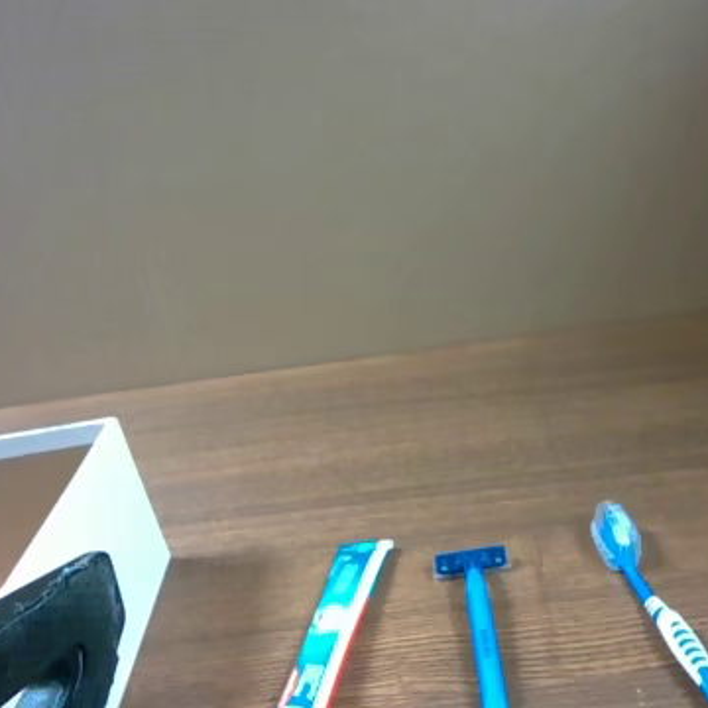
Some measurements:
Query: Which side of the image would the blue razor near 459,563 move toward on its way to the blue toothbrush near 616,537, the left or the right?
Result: right
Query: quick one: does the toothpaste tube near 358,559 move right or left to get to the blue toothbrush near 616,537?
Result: right
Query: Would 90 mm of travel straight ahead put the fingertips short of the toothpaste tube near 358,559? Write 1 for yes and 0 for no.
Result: 1
